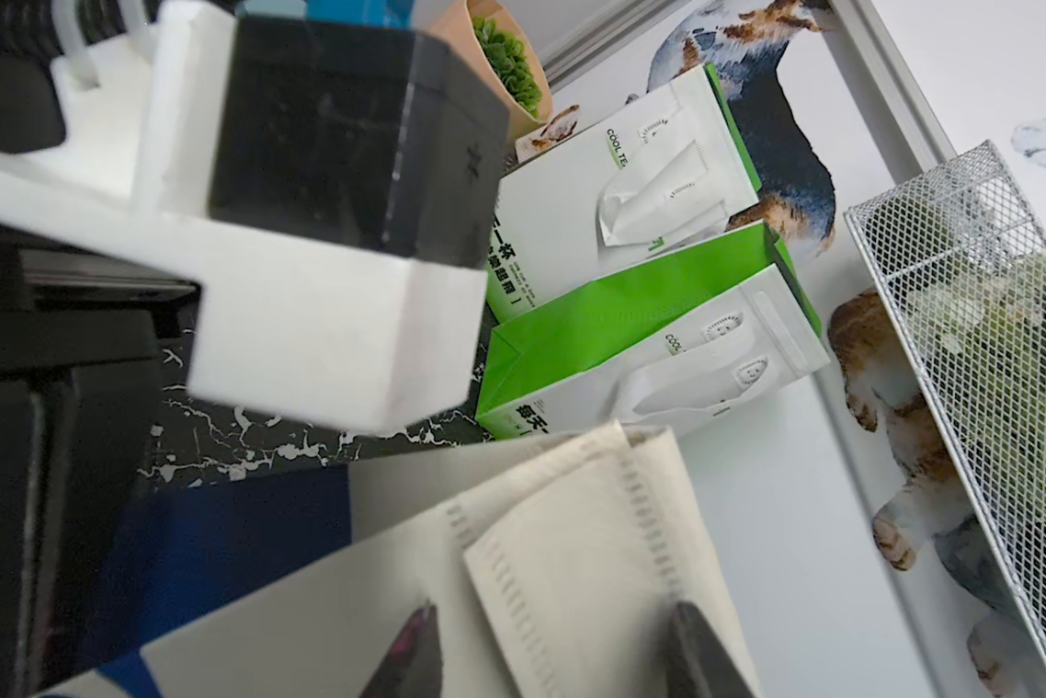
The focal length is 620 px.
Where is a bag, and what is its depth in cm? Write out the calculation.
Position in the image: (685, 336)
Edges: (478, 419), (803, 294)
Span in pixels = √((803 - 478)² + (419 - 294)²) = 348 px
Real span ≈ 26.5 cm
Depth = focal length · real span / span in pixels = 620 · 26.5 / 348 = 47.2 cm
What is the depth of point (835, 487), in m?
0.557
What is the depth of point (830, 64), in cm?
65.3
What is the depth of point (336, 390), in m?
0.067
